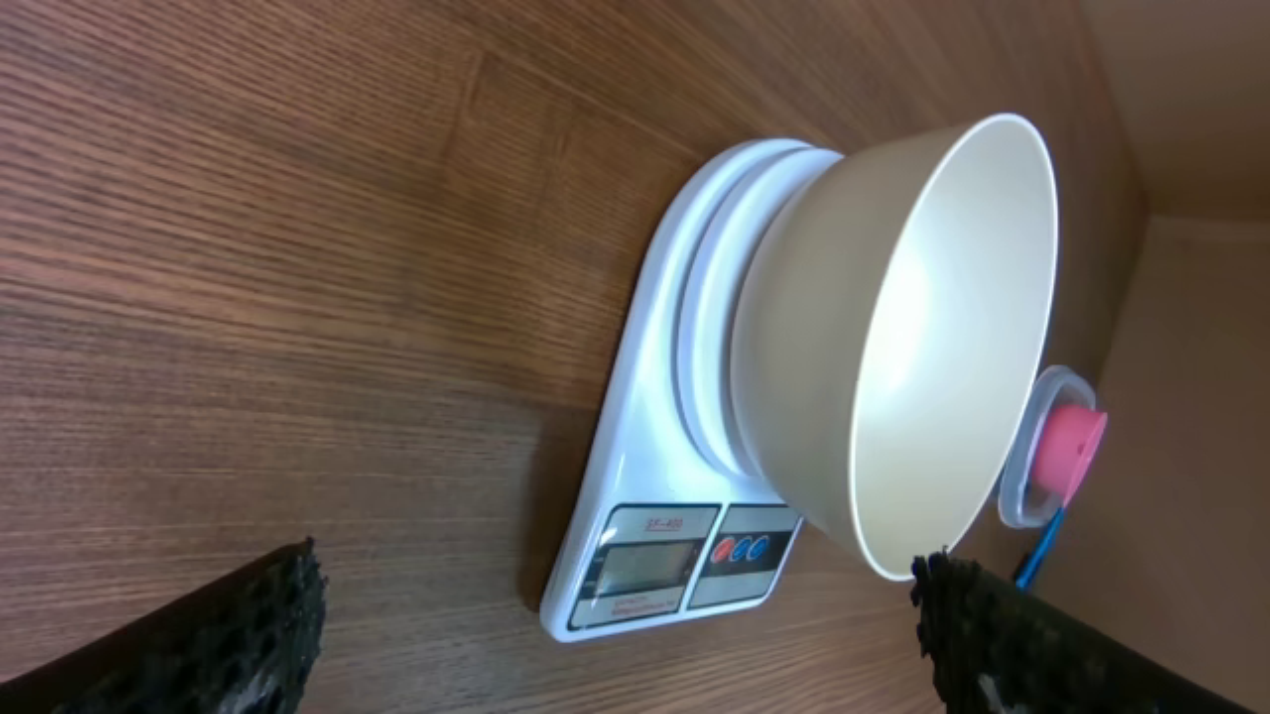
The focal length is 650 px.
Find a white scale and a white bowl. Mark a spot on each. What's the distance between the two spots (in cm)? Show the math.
White scale: at (671, 556), depth: about 27.4 cm
White bowl: at (880, 423), depth: about 30.4 cm
Gap in the image plane: about 11.4 cm
Depth gap = 30.4 - 27.4 = 3.0 cm
Straight-line distance = sqrt(gap in the image plane^2 + depth gap^2) = sqrt(11.4^2 + 3.0^2) = 11.8 cm
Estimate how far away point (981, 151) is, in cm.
22.3
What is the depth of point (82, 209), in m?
0.139
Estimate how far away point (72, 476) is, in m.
0.148
